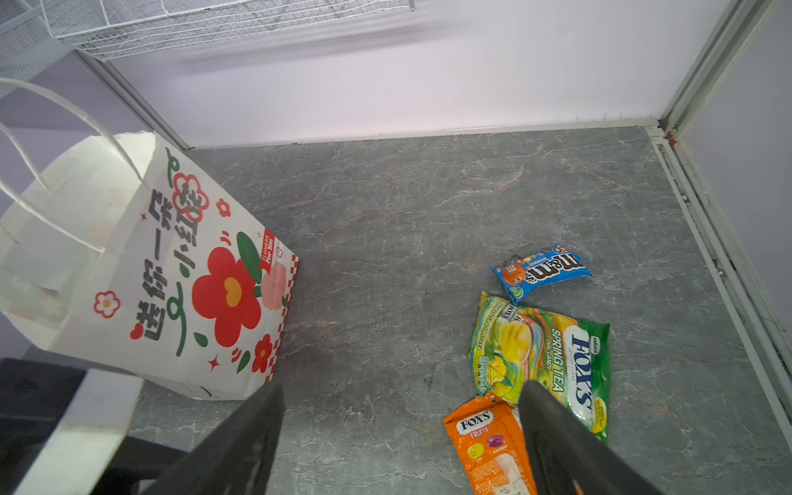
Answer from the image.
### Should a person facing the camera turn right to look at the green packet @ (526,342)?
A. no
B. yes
A.

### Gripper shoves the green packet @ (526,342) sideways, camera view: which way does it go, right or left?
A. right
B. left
A.

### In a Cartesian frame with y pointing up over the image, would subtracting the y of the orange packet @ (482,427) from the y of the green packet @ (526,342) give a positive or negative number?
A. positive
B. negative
A.

